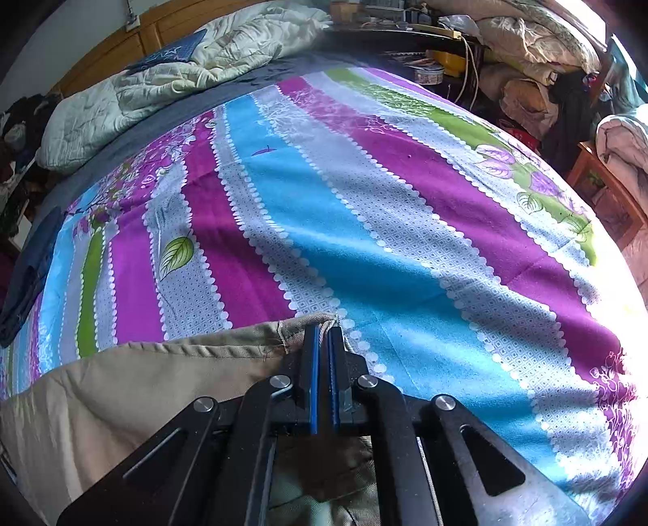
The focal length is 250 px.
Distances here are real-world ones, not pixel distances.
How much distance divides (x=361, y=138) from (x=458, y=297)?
0.202 m

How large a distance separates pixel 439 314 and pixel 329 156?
184 mm

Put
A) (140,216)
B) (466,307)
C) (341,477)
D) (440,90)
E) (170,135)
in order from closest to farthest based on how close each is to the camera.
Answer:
1. (341,477)
2. (466,307)
3. (140,216)
4. (170,135)
5. (440,90)

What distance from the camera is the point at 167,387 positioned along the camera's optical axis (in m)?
0.134

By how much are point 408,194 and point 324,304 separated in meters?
0.116

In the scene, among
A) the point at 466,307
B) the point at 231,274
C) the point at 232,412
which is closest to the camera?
the point at 232,412

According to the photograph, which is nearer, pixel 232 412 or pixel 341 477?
pixel 232 412

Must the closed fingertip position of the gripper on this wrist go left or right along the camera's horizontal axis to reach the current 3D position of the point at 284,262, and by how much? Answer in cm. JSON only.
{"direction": "left", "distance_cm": 2.9}

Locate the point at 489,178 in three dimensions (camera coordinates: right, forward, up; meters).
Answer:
(0.163, 0.194, 0.089)

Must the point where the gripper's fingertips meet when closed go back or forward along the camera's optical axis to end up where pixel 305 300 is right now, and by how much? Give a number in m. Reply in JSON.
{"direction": "forward", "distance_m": 0.026}

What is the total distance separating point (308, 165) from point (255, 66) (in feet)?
2.383

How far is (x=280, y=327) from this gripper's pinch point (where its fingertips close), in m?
0.034

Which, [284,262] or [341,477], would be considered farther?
[284,262]

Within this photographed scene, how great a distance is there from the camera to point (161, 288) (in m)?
0.181

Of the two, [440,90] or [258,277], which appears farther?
[440,90]

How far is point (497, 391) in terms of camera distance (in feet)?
0.343

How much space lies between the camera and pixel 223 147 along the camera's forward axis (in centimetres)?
28.2

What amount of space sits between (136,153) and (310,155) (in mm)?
450

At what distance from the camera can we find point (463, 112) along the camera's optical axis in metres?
0.277

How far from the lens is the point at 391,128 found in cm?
25.6

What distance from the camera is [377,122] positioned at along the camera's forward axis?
26.6cm

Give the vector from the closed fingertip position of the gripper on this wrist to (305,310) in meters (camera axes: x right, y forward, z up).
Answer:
(-0.013, 0.022, 0.010)

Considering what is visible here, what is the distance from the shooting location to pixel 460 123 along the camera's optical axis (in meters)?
0.252

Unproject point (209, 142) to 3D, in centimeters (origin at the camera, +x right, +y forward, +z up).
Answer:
(-17.0, 30.3, 18.6)

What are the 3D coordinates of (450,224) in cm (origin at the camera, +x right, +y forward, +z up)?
(9.6, 17.1, 3.4)

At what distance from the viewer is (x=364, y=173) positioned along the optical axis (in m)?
0.213

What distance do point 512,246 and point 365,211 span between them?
4.82 inches
